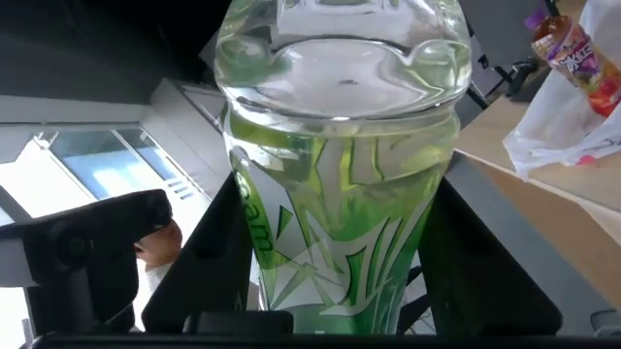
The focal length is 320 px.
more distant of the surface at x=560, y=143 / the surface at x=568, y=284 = the surface at x=568, y=284
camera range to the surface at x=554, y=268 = 174cm
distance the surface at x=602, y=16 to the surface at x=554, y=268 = 165cm
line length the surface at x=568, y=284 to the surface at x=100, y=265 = 208cm
